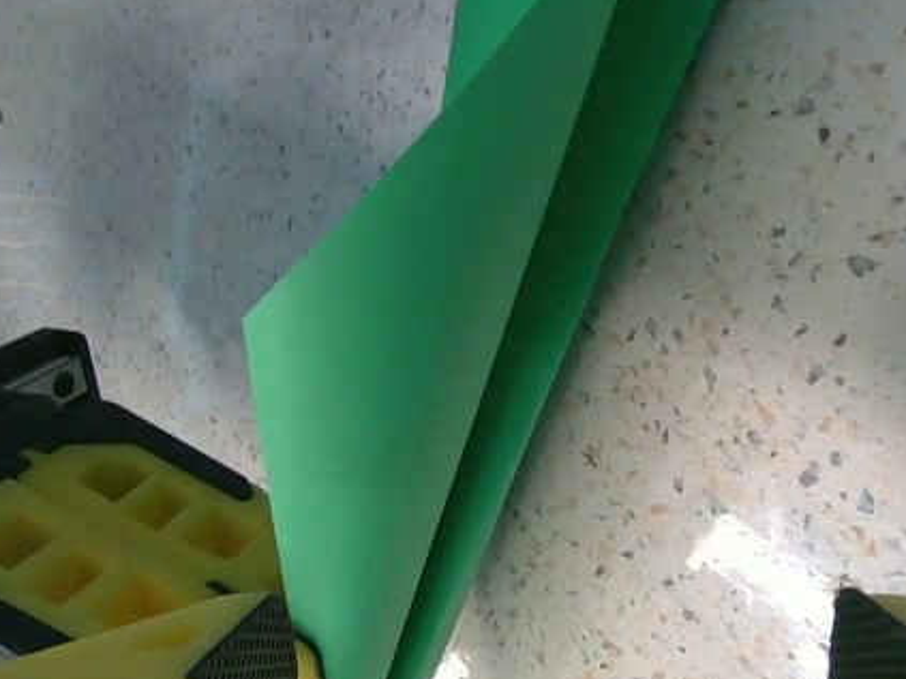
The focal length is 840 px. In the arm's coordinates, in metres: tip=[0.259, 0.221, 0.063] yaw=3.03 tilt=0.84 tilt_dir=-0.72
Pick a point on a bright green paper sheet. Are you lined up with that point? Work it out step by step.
Bright green paper sheet: at (408, 348)
Going straight down, the gripper lands at: (804, 534)
Gap right in the image ≈ -0.030 m
Gap up in the image ≈ 0.032 m
Image right, in the arm's axes = (cos(yaw), sin(yaw)) = (cos(3.03), sin(3.03)) = (-0.994, 0.111)
Image up, in the arm's axes = (-sin(yaw), cos(yaw)) = (-0.111, -0.994)
Move = gap right × image right + gap up × image up = -0.030 × (-0.994, 0.111) + 0.032 × (-0.111, -0.994) = (0.026, -0.035) m
Goal = tip + move = (0.259, 0.221) + (0.026, -0.035) = (0.285, 0.186) m
Length of the move = √(0.026² + (-0.035)²) = 0.044 m
Lined up (within 0.02 m)? 0.044 ≥ 0.02, so no
